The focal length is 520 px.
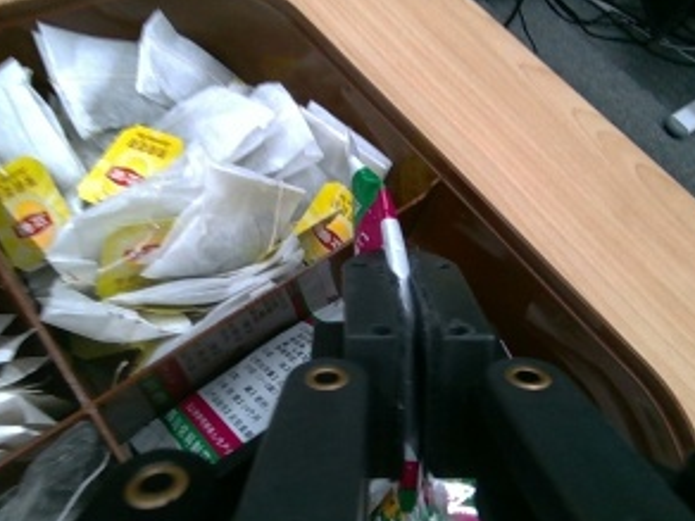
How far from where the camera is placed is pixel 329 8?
0.30 meters

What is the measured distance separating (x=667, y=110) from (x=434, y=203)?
1559 millimetres

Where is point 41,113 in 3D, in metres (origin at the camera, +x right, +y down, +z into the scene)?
(-0.098, -0.047, 0.165)

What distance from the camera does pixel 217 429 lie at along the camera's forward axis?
0.495 feet

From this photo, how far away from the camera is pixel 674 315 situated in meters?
0.24

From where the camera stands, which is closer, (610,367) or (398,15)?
(610,367)

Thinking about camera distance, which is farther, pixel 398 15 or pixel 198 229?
pixel 398 15

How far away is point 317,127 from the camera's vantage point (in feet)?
0.61

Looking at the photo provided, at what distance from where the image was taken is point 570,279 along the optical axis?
0.24m

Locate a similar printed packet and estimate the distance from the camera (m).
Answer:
(243,398), 0.156 m

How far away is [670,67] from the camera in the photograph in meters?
1.52

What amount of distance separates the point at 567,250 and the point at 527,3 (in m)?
1.53

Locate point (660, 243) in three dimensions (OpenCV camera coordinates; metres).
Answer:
(0.163, -0.009, 0.266)

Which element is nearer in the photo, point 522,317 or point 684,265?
point 522,317

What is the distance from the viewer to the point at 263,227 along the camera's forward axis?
17.0cm

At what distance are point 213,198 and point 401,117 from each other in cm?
7.0

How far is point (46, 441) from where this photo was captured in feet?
0.39
